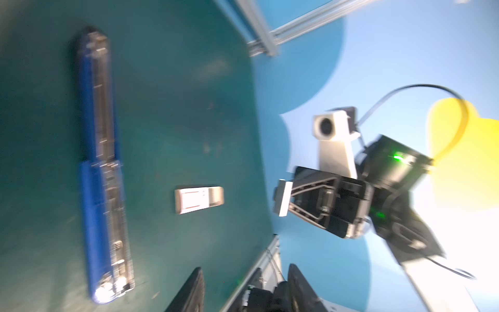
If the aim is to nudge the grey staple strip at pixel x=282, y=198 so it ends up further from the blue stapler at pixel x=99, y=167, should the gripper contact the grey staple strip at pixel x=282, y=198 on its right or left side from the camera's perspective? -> left
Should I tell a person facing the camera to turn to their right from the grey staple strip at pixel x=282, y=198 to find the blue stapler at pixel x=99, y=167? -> yes
